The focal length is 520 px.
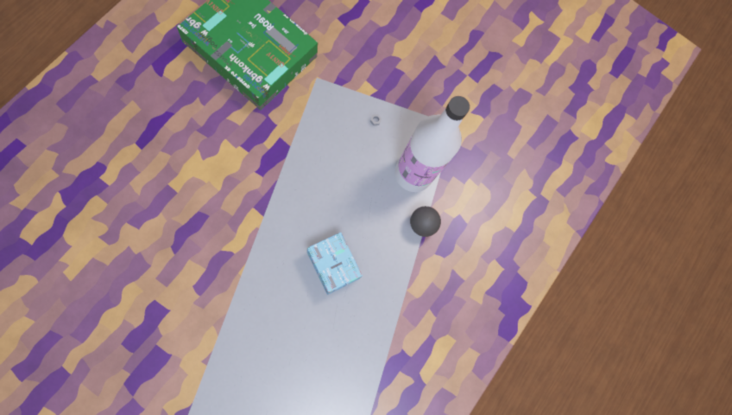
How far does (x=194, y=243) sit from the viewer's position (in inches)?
36.62

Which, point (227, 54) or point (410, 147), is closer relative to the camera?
point (410, 147)

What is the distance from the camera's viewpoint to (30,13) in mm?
1771

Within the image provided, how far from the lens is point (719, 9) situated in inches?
83.60

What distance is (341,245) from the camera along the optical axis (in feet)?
2.986

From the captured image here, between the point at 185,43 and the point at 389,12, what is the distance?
1.366 feet

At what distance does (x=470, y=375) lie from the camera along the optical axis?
93.1cm

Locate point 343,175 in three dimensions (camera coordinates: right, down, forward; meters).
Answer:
(-0.042, -0.060, 0.994)

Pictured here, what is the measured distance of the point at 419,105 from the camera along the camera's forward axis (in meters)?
1.049

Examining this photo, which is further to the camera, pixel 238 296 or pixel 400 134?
pixel 400 134

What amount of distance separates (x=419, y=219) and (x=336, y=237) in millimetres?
152

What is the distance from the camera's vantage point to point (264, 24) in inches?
39.05

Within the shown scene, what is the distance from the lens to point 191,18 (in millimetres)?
977

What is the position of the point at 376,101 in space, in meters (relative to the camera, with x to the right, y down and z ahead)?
(0.021, -0.209, 1.039)

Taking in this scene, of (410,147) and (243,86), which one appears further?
(243,86)

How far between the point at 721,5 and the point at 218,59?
84.28 inches

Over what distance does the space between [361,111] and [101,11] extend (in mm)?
1280
